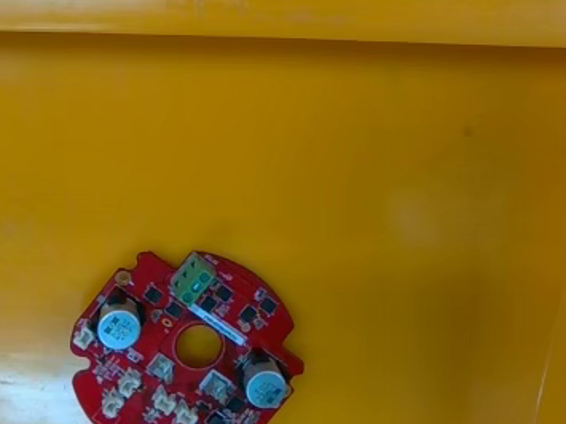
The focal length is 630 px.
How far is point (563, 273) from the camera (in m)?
0.257
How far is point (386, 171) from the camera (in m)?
0.242
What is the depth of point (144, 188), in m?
0.241
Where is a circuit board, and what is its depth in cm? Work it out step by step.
Position in the image: (185, 376)
Opposite edges: (97, 295), (269, 421)
Size in the image = sqrt((269 - 97)^2 + (421 - 295)^2) = 213 px
Actual size ≈ 9.0 cm
Distance = focal length * actual size / size in the image = 630 * 9.0 / 213 = 26.6 cm
